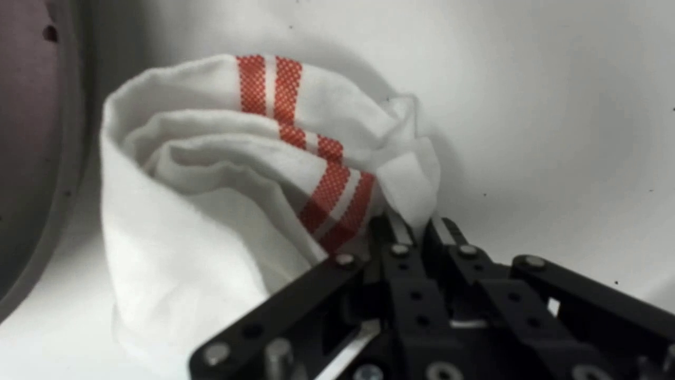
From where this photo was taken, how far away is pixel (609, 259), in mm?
It's about 202 millimeters away.
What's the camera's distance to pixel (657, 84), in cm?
Estimated at 17.0 centimeters.
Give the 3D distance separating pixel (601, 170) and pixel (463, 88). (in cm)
It's about 8.0 centimeters.
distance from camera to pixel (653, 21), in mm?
About 160 millimeters.
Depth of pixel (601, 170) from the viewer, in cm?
Maybe 18.4 centimeters.
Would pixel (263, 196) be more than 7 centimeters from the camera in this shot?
yes
